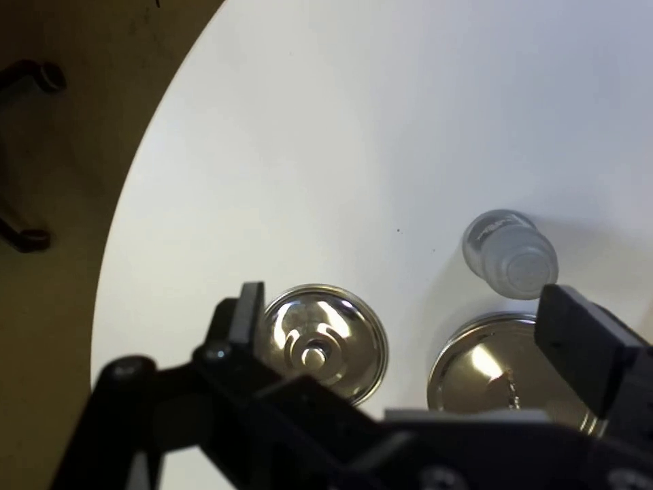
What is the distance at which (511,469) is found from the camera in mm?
85

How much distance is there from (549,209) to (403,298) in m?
0.104

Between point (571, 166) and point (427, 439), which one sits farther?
point (571, 166)

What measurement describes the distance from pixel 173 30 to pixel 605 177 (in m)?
1.034

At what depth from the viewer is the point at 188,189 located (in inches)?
13.70

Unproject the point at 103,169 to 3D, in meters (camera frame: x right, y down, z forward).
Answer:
(-0.537, -0.182, 1.179)

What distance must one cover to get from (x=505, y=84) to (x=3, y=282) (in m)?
1.397

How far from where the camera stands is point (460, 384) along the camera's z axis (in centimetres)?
30.5

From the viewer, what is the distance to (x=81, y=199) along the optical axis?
120.6 cm

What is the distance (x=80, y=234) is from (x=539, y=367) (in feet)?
3.909

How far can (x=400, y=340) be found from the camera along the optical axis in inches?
13.30

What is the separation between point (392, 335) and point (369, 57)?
0.180 metres

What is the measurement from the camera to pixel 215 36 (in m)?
0.323

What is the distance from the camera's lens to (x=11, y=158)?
1.216 meters

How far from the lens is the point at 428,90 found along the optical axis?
304mm

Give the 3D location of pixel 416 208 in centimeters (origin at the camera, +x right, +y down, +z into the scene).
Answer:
(5.7, -2.3, 31.9)

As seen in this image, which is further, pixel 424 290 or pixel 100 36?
pixel 100 36

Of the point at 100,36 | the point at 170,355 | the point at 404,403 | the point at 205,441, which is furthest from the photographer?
the point at 100,36

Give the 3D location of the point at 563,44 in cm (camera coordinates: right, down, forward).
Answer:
(13.2, -11.2, 28.5)

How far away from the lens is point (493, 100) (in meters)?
0.298

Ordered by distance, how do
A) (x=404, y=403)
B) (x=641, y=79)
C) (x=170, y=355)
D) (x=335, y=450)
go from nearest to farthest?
1. (x=335, y=450)
2. (x=641, y=79)
3. (x=404, y=403)
4. (x=170, y=355)

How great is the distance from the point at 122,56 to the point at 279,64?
965 millimetres

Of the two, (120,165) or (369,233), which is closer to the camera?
(369,233)
